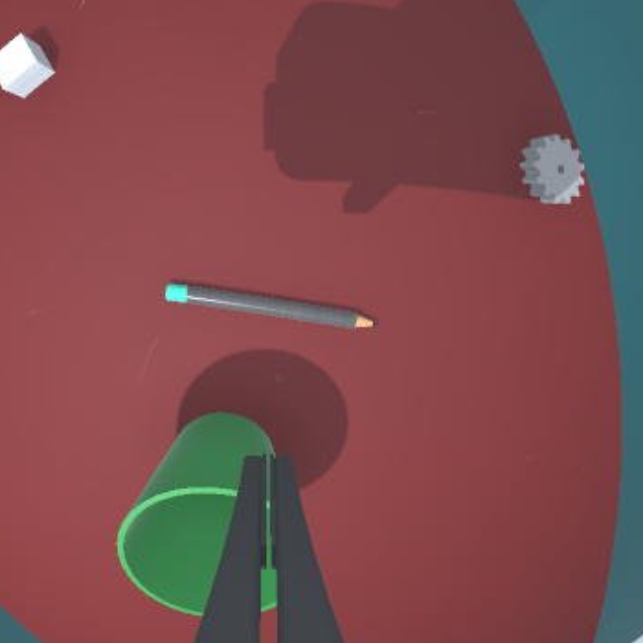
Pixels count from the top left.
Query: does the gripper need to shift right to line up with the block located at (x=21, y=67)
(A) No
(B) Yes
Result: (A) No
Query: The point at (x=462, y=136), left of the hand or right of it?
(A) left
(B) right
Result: (B) right
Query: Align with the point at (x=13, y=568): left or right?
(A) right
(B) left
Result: (B) left
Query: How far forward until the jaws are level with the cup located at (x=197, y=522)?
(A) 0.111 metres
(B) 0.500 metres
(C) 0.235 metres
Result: (A) 0.111 metres
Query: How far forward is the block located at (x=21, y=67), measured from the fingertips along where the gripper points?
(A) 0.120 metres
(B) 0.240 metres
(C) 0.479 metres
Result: (A) 0.120 metres
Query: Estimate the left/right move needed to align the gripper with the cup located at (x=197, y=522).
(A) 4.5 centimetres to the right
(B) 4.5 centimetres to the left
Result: (B) 4.5 centimetres to the left
